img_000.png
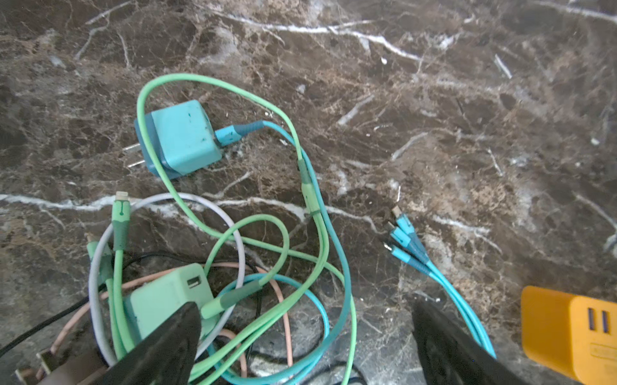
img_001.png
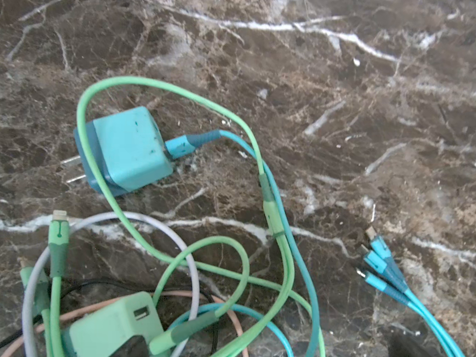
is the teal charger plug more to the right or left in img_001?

Left

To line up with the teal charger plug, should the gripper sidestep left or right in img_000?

Left

